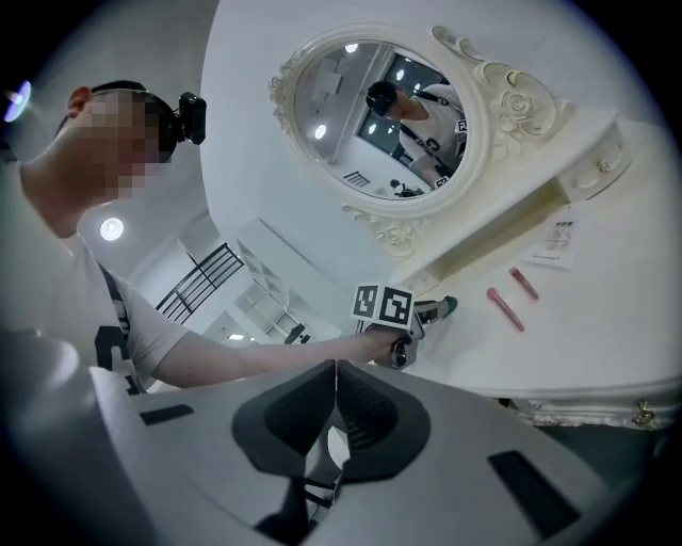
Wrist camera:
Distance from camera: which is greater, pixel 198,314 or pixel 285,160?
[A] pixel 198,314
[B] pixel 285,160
A
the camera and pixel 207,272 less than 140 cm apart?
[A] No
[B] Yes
A
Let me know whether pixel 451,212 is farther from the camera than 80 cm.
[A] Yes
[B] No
B
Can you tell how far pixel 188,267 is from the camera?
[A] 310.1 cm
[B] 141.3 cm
A
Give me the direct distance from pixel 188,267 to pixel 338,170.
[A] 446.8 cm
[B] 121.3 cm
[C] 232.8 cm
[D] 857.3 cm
A
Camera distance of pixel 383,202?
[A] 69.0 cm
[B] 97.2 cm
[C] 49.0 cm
C
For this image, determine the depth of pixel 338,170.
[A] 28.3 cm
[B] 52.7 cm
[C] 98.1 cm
B
